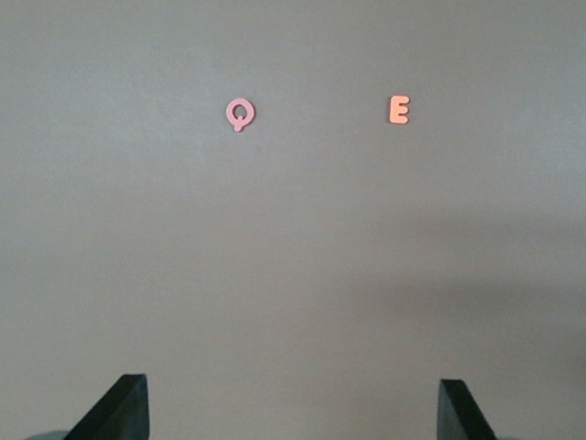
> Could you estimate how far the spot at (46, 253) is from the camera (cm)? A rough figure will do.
64 centimetres from the camera.
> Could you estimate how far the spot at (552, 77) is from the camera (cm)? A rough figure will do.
Estimated at 57 centimetres.
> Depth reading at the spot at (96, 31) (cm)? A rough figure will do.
I'd say 61 centimetres.
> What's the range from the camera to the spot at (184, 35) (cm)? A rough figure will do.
60 centimetres from the camera.
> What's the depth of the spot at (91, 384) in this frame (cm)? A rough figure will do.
Roughly 66 centimetres from the viewpoint.
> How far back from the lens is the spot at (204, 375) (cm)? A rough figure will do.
Estimated at 64 centimetres.
